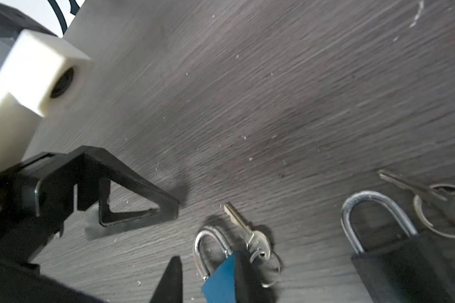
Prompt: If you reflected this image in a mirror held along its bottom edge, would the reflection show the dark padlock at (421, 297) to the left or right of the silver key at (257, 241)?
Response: right

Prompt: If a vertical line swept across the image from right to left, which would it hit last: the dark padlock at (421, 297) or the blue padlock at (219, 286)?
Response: the blue padlock

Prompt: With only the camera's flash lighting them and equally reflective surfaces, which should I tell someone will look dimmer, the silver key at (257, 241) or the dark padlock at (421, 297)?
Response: the silver key

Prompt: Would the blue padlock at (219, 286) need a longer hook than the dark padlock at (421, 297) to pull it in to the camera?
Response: yes

